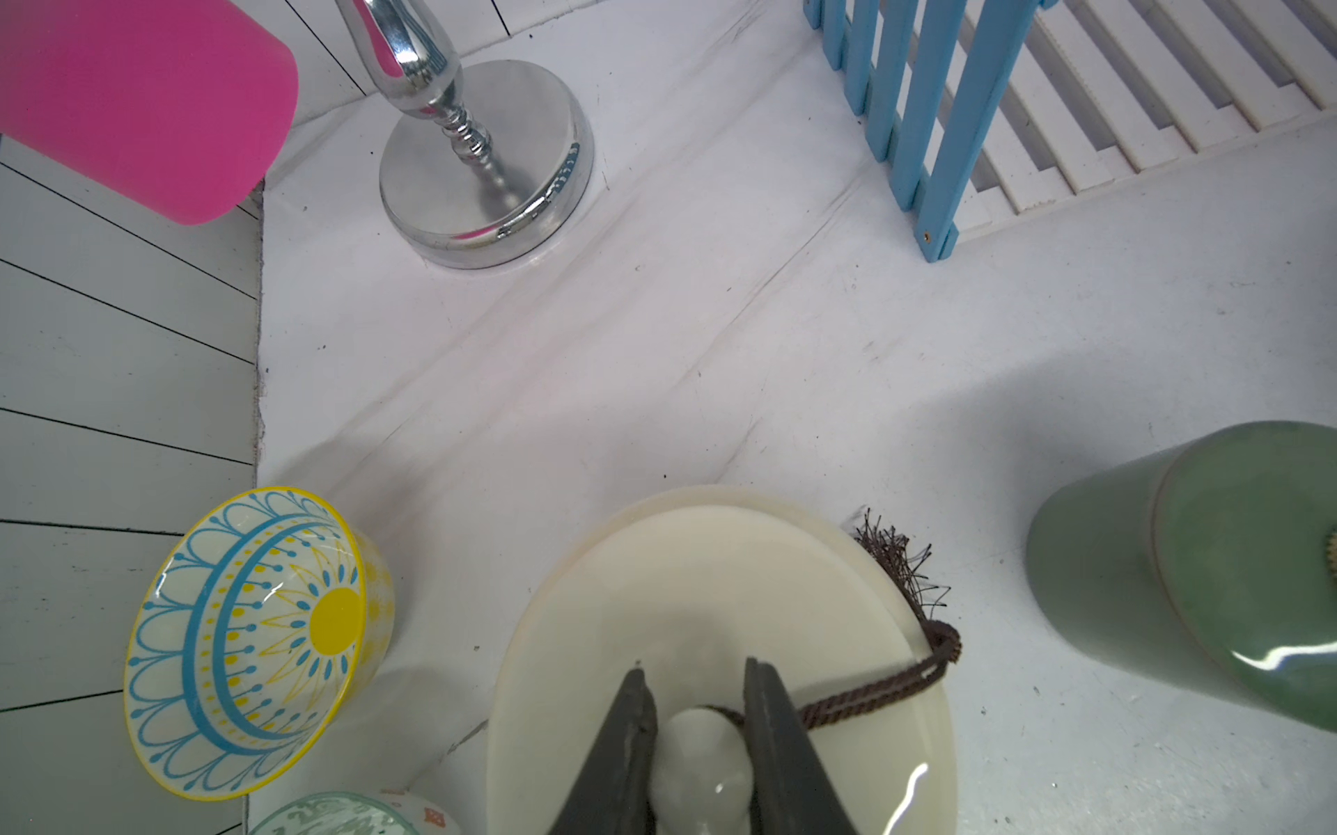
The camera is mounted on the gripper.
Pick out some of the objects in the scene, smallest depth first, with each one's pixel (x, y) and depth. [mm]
- yellow and blue bowl: [271, 611], 251 mm
- white slatted rack: [1108, 93], 256 mm
- blue picket fence: [870, 91], 281 mm
- silver metal stand: [481, 174], 296 mm

